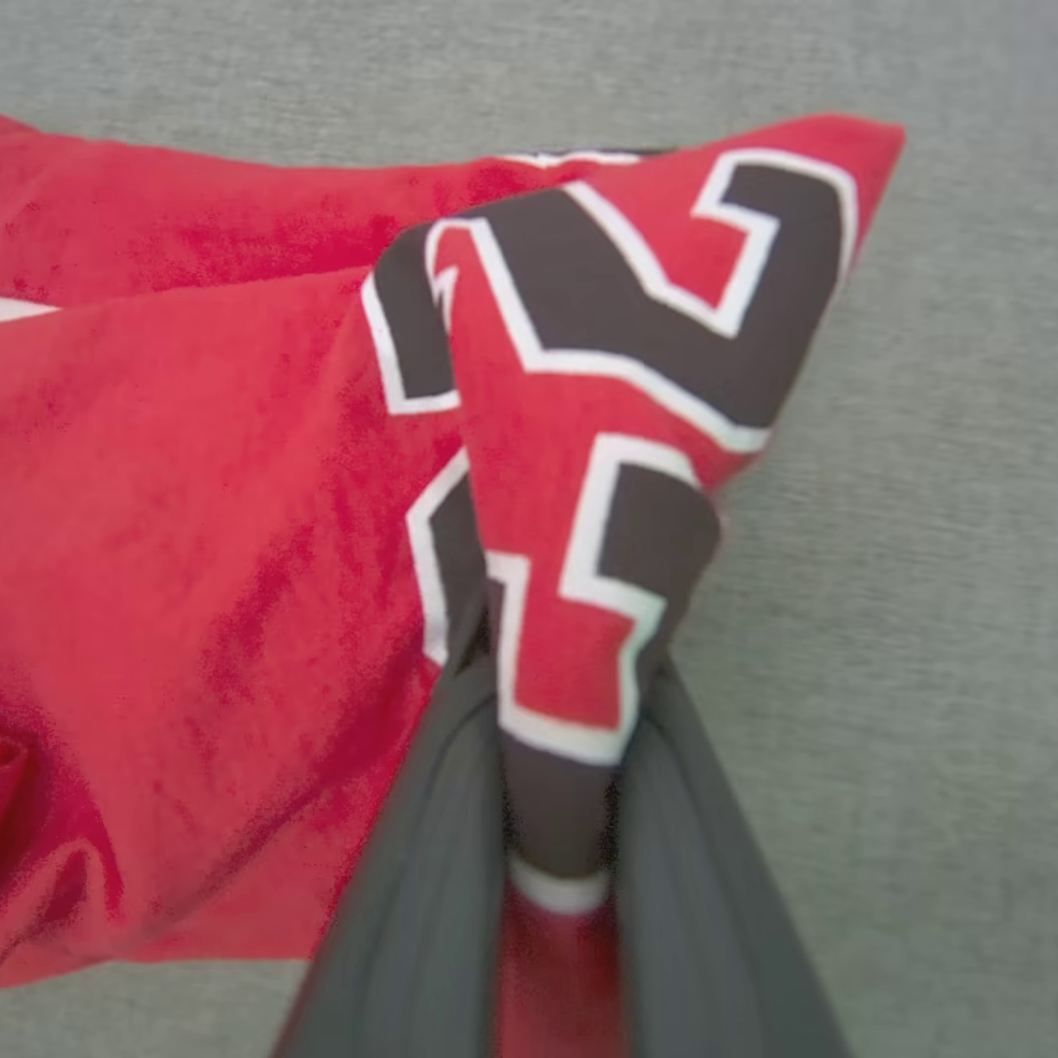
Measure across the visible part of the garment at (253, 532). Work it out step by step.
Actual size ≈ 16.9 cm
Edge pixels: (246, 955), (260, 166)
Size in the image = √((260 - 246)² + (955 - 166)²) = 789 px
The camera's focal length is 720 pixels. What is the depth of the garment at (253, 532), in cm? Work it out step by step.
Distance = focal length × actual size / size in the image = 720 × 16.9 / 789 = 15.4 cm
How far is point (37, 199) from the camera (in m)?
0.157
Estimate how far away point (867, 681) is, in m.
0.146
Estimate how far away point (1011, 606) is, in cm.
14.7
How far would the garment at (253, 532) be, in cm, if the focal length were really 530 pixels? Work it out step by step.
Distance = focal length × actual size / size in the image = 530 × 16.9 / 789 = 11.4 cm
